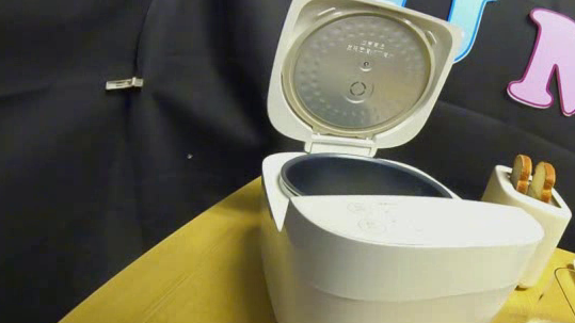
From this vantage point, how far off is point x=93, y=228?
Approx. 0.773 m.
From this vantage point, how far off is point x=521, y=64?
Approx. 0.613 m.
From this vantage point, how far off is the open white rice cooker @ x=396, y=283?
Approx. 0.201 m.
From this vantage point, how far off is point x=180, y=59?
Approx. 0.815 m.
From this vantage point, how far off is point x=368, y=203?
Approx. 0.225 m.
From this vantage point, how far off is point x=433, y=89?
Approx. 0.454 m.
